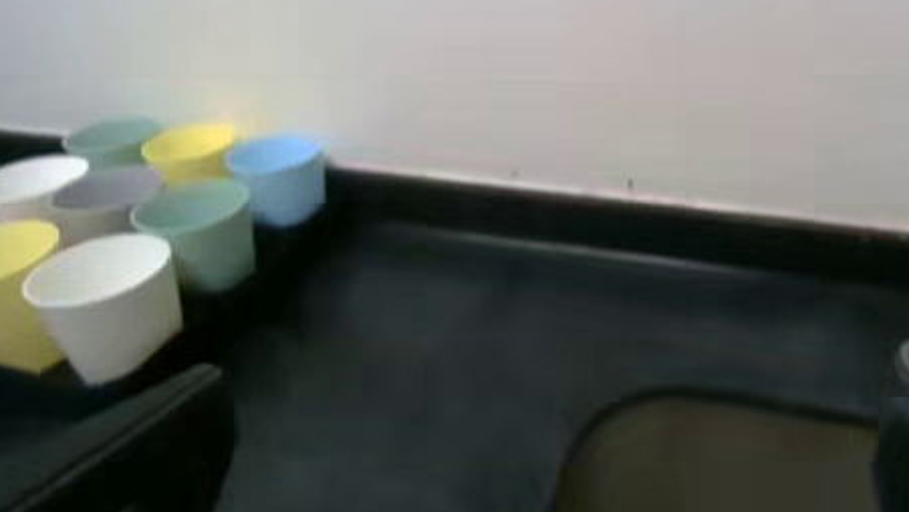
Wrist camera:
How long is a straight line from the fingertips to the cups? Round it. ~37 centimeters
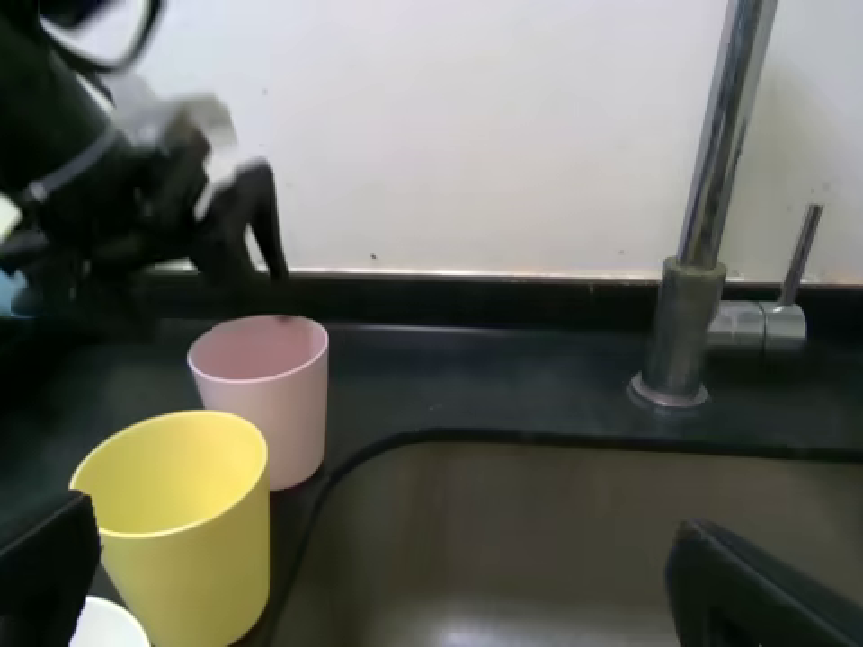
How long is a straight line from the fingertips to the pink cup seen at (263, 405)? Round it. ~21 centimeters
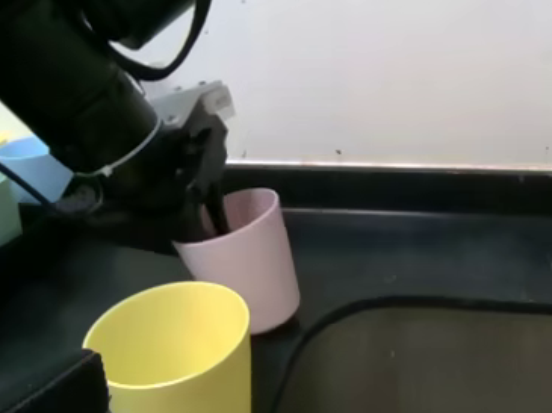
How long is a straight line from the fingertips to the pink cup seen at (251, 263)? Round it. ~22 centimeters
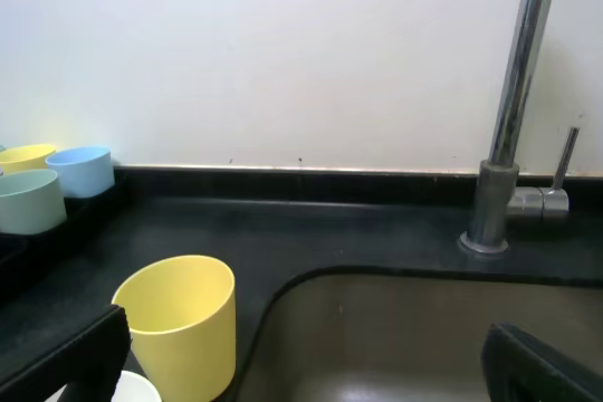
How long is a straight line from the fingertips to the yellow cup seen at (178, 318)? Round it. ~21 centimeters
